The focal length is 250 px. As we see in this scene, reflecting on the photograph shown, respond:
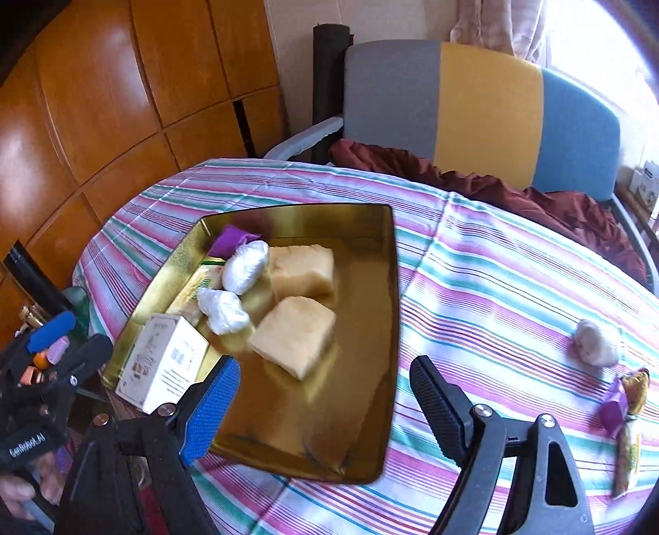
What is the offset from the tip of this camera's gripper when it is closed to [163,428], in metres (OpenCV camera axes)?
(-0.052, 0.009, -0.070)

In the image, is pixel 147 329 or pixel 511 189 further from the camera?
pixel 511 189

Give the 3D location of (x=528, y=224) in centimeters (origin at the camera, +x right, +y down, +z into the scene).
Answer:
(34.4, -10.6, 31.4)

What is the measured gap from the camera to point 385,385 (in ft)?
0.657

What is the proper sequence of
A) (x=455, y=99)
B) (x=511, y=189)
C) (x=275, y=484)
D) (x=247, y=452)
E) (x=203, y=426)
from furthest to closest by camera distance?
(x=455, y=99)
(x=511, y=189)
(x=247, y=452)
(x=275, y=484)
(x=203, y=426)

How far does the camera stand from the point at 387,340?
0.746 feet

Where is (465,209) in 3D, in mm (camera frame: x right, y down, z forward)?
(226, -125, 348)

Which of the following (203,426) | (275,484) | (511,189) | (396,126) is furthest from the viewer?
(396,126)

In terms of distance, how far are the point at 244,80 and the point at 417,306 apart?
1275 millimetres

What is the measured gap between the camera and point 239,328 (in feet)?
0.779

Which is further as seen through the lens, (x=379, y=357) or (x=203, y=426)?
(x=379, y=357)

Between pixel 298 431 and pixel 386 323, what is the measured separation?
0.427 ft

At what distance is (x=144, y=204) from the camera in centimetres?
57.8

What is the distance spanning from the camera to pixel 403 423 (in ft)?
0.582

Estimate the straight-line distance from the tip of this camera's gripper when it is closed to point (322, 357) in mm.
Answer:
102

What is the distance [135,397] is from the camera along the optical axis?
0.156 metres

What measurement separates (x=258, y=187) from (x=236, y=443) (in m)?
0.452

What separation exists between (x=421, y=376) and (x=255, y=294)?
9.04 inches

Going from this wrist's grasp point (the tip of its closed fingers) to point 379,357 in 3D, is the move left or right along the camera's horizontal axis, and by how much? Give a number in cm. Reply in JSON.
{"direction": "right", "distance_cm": 4.8}

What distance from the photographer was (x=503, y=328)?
0.214 metres

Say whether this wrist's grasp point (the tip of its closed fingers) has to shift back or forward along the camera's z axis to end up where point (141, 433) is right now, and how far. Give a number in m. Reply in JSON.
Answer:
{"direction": "back", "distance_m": 0.074}

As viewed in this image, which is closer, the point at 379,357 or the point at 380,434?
the point at 380,434

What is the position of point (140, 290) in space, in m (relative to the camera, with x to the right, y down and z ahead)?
(-0.296, 0.005, 0.331)

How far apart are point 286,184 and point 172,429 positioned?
0.469m

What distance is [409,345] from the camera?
22.2 centimetres

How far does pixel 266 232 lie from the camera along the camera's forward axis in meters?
0.345

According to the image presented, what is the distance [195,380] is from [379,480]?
192mm
